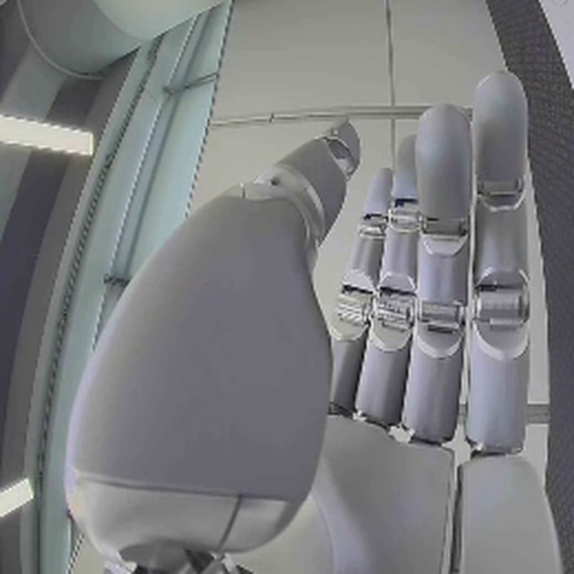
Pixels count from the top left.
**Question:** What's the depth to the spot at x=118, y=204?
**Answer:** I'd estimate 1.747 m.

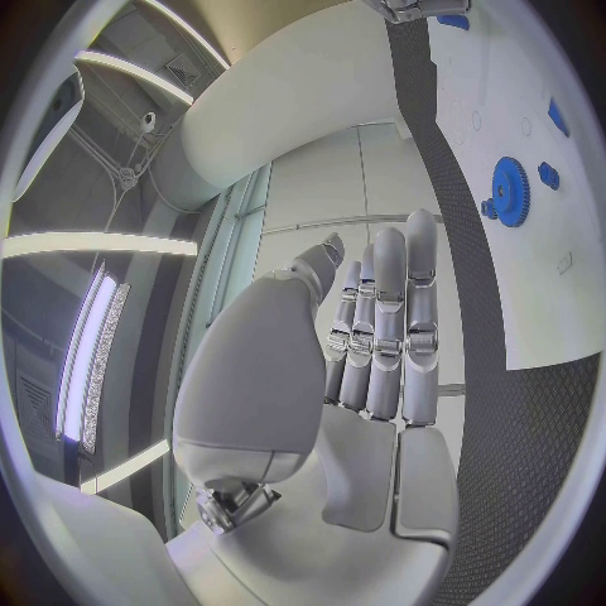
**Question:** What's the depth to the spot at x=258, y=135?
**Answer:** I'd estimate 1.067 m.

